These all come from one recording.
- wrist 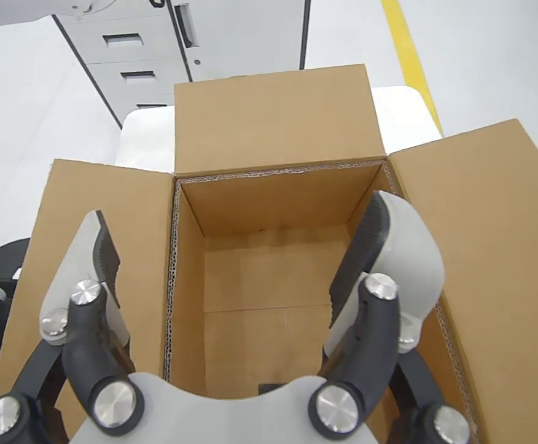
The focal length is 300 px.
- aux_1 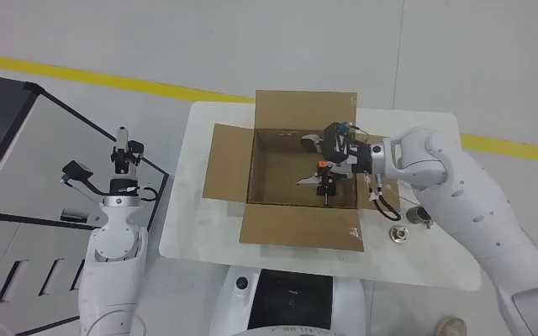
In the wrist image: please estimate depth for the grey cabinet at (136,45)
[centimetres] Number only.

81

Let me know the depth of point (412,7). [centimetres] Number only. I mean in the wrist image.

165

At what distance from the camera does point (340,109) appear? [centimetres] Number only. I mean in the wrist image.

33

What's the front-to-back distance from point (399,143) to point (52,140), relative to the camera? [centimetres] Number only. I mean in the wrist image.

78

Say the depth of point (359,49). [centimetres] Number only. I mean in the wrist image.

149

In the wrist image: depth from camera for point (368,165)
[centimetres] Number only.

32

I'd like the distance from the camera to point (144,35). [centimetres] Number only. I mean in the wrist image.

78

